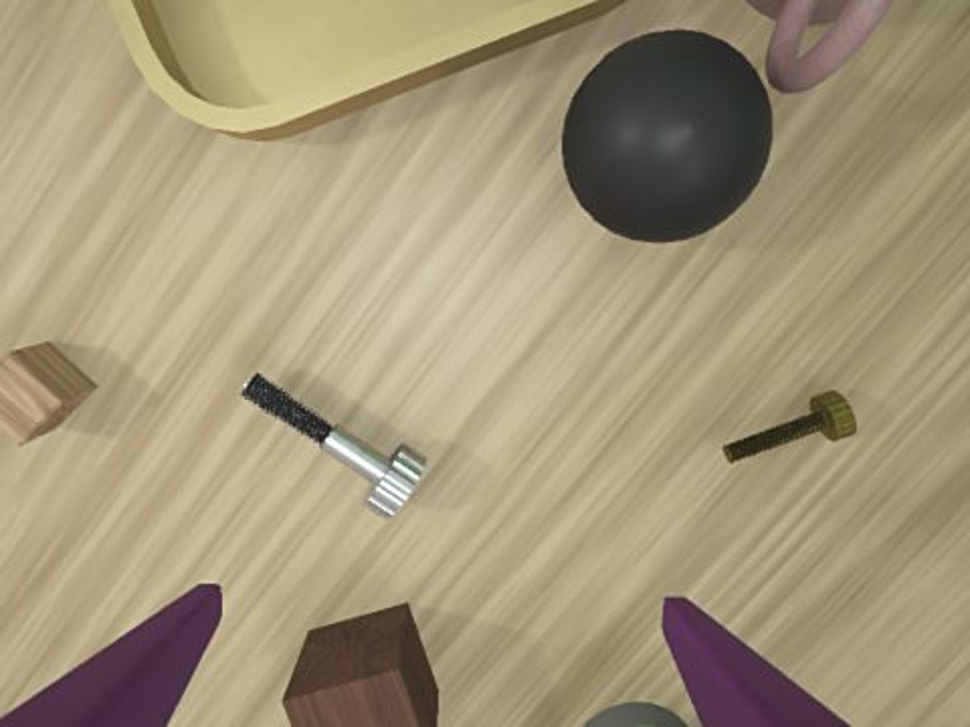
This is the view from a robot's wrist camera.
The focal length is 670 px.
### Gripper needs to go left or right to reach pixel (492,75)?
right

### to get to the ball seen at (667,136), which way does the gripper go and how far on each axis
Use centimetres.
right 6.3 centimeters, up 10.2 centimeters, forward 7.4 centimeters

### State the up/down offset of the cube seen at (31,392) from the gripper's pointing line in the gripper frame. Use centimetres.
up 1.8 centimeters

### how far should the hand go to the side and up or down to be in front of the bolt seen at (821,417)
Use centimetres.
right 14.6 centimeters, up 0.4 centimeters

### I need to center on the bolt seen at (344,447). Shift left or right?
left

